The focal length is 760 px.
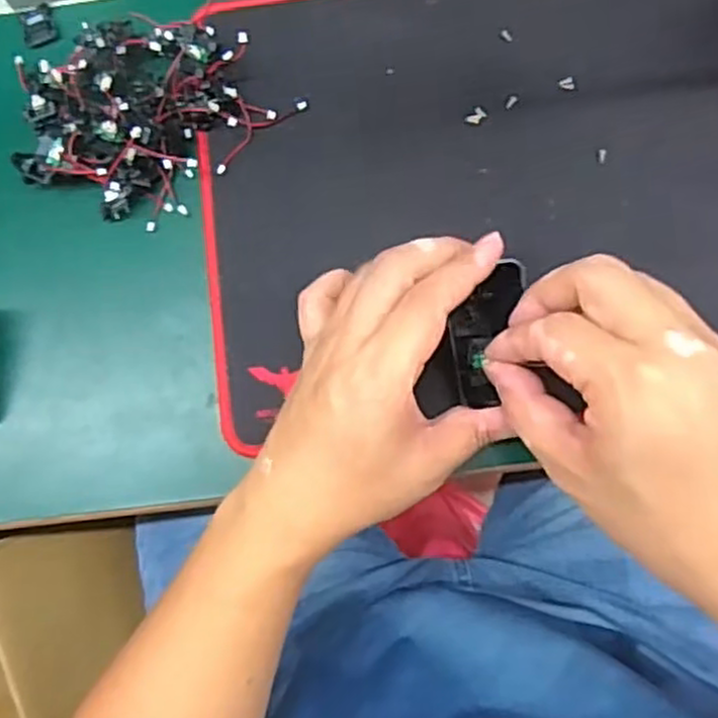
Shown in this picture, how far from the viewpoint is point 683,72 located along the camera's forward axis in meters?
0.428

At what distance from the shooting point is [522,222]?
1.402 feet

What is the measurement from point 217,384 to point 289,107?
0.539ft

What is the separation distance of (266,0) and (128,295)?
0.644ft

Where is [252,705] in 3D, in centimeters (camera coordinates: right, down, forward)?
(-5.1, 16.3, 36.7)

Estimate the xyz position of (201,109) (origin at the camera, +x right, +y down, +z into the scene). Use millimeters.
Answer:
(-89, -142, 415)

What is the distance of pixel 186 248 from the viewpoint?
424mm

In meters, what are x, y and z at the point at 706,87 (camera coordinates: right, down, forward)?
(0.189, -0.149, 0.428)

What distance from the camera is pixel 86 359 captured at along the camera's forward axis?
41.7 cm

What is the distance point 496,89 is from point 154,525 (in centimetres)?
42.1

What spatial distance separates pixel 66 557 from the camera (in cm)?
58.0

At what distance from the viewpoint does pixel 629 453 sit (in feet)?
0.983

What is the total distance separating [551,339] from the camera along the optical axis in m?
0.327

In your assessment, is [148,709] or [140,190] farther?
[140,190]

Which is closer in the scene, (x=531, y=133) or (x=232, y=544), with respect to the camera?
(x=232, y=544)

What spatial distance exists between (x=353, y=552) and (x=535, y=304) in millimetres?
313

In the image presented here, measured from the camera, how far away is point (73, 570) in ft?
1.909

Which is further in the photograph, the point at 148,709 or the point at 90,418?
the point at 90,418

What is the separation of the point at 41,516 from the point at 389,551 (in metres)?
0.285

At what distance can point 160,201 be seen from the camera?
1.389ft

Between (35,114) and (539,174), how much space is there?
284 mm
